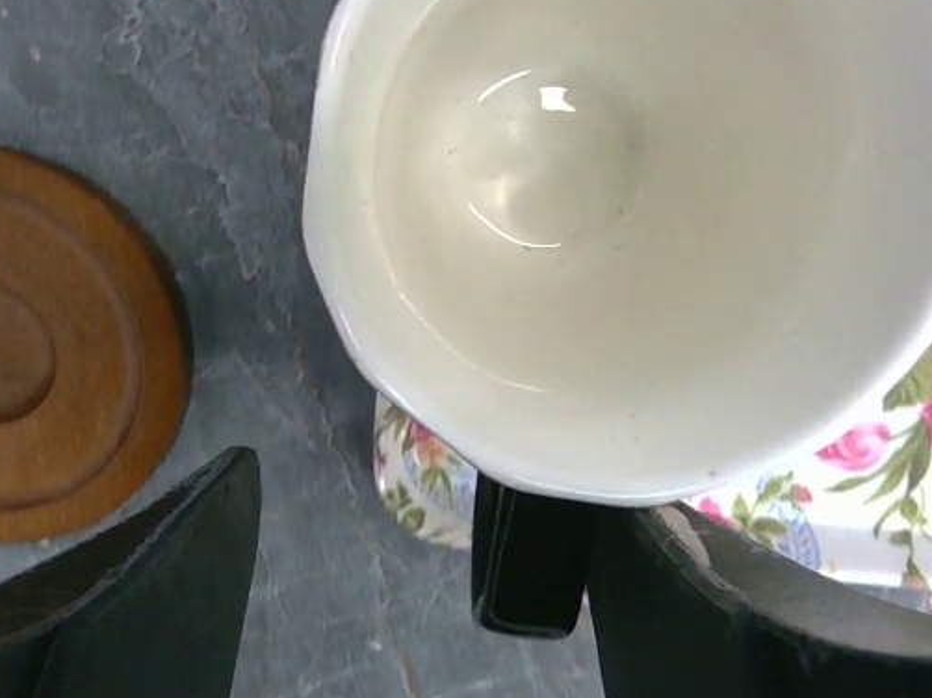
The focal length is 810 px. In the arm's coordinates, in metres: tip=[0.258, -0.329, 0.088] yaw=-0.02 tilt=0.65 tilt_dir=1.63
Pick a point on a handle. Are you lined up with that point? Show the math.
Handle: pixel (530, 528)
Where the gripper would land if lowered straight down: (432, 370)
Offset right in the image ≈ 0.020 m
Offset up in the image ≈ -0.004 m
Image right, in the arm's axes = (cos(yaw), sin(yaw)) = (cos(-0.02), sin(-0.02)) = (1.000, -0.020)
Image up, in the arm's axes = (-sin(yaw), cos(yaw)) = (0.020, 1.000)
Move = offset right × image right + offset up × image up = 0.020 × (1.000, -0.020) + (-0.004) × (0.020, 1.000) = (0.020, -0.004) m
Goal = tip + move = (0.258, -0.329) + (0.020, -0.004) = (0.278, -0.333) m
Length of the move = √(0.020² + (-0.004)²) = 0.02040 m
Lined up (within 0.02 m)? 0.02040 ≥ 0.02, so no
